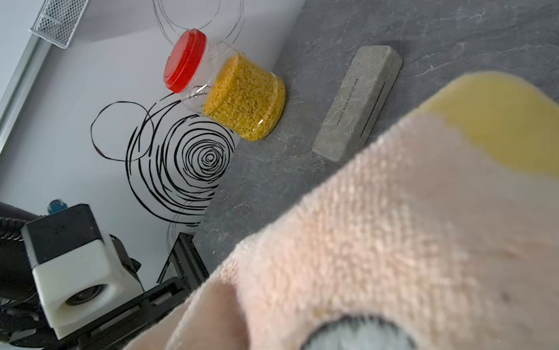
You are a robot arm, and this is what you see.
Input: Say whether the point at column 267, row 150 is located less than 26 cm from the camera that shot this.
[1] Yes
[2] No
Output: [2]
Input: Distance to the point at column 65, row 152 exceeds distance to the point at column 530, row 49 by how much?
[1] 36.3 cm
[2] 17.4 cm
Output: [1]
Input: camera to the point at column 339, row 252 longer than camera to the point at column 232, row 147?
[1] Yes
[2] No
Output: [2]
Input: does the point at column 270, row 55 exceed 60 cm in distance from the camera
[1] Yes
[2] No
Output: [1]
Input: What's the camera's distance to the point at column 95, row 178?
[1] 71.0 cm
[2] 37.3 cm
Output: [1]
